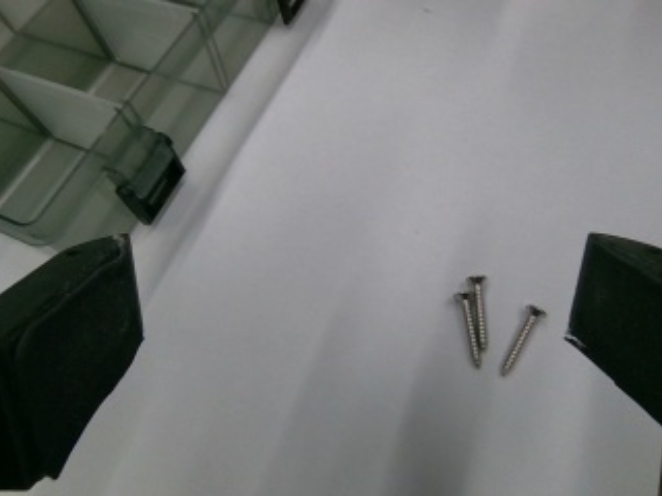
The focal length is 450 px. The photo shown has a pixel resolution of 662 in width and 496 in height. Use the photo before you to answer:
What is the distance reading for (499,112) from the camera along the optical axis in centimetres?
18.7

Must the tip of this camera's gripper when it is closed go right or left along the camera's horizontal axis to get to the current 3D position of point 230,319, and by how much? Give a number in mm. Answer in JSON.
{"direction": "left", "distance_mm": 43}

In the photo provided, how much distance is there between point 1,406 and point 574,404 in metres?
0.14

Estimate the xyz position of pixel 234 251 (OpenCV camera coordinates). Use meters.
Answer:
(-0.036, 0.001, 0.167)

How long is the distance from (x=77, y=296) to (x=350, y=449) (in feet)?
0.32

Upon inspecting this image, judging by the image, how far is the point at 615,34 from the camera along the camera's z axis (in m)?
0.20

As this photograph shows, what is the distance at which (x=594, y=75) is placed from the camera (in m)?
0.19

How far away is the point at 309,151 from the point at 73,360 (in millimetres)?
134

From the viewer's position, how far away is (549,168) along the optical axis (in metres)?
0.17

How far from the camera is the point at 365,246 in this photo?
0.16m

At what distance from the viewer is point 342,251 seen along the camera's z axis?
165 millimetres

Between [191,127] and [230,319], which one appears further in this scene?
[191,127]

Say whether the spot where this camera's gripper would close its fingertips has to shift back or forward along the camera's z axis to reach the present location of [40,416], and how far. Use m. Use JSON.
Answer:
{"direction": "back", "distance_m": 0.055}

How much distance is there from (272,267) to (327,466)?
0.07m

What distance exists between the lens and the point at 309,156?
184 mm

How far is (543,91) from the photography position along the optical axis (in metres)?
0.19

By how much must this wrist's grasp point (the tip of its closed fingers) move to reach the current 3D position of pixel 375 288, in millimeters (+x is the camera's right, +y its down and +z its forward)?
(7, 7, 44)

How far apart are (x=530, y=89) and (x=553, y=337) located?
0.11m

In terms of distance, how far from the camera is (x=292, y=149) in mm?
185

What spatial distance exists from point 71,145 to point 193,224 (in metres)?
0.07

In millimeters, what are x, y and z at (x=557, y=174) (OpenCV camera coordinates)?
(87, -28, 172)

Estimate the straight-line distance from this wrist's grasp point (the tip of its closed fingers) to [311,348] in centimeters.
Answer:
4.7

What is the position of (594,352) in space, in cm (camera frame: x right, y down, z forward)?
(5.1, 2.0, 8.7)

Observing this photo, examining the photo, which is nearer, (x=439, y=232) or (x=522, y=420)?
(x=522, y=420)

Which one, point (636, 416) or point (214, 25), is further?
point (214, 25)
